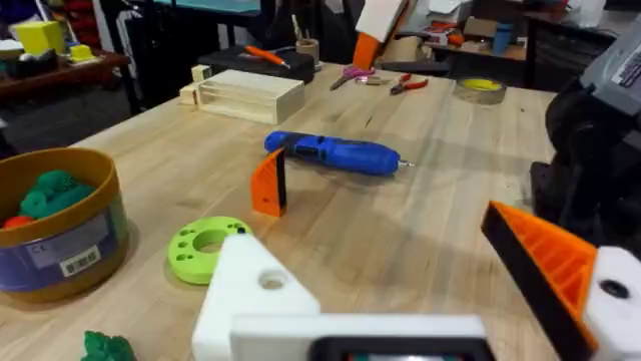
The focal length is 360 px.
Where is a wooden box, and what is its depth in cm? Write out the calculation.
Pixel: (245, 95)
Edge pixels: (195, 88), (301, 105)
Span in the image = √((301 − 195)² + (105 − 88)²) = 107 px
Actual span ≈ 21.3 cm
Depth = focal length × actual span / span in the image = 360 × 21.3 / 107 = 71.7 cm
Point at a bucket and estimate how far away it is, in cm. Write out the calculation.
Pixel: (60, 250)
Edge pixels: (22, 225), (126, 225)
Span in the image = 126 − 22 = 104 px
Actual span ≈ 9.5 cm
Depth = focal length × actual span / span in the image = 360 × 9.5 / 104 = 32.9 cm
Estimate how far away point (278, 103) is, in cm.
66.8
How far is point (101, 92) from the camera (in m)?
3.175
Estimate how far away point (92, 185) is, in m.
0.401
